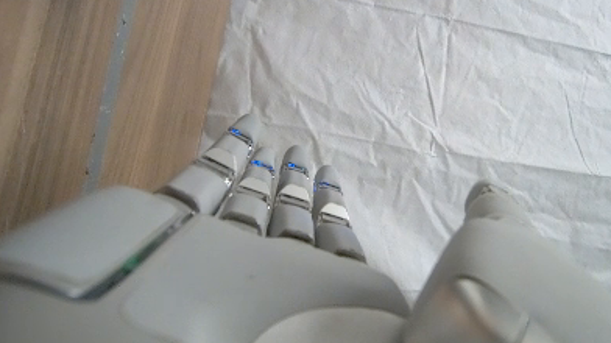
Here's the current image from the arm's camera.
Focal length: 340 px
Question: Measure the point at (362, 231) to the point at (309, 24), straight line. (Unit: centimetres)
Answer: 30.5

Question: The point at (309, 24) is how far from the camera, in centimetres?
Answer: 52.5

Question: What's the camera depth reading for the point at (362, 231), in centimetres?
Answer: 52.3

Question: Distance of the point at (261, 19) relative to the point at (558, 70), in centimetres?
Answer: 49.4

